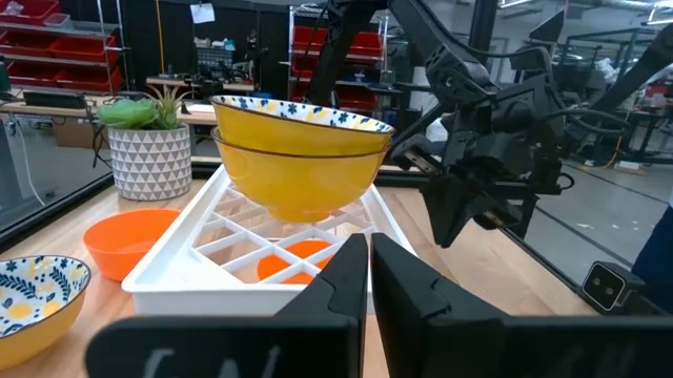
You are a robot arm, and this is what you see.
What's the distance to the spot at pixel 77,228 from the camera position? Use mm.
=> 500 mm.
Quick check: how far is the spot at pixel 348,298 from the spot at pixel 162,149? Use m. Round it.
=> 0.62 m.
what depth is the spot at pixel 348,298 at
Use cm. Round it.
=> 6 cm.
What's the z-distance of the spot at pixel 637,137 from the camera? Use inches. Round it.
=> 164 in.
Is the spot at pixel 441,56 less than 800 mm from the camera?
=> Yes.
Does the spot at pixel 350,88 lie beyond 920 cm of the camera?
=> No.
